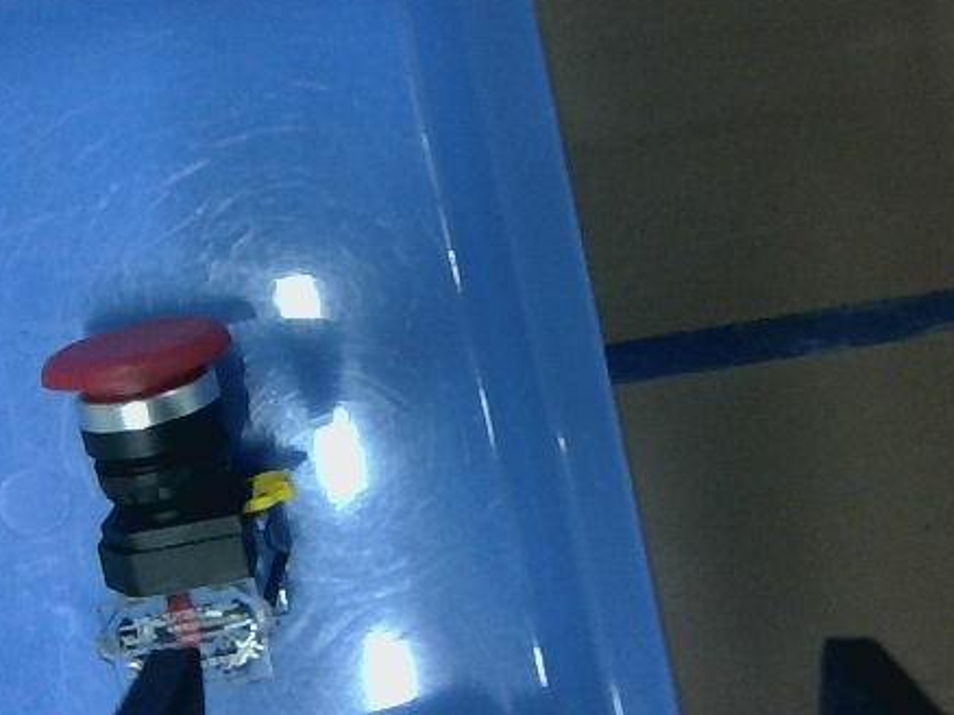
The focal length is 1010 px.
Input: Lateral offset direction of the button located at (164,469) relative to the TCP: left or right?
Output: left
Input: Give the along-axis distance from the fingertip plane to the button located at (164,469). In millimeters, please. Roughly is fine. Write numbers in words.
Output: fifty-one millimetres
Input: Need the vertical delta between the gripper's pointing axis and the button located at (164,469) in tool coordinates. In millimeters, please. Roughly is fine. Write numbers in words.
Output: up by seventeen millimetres
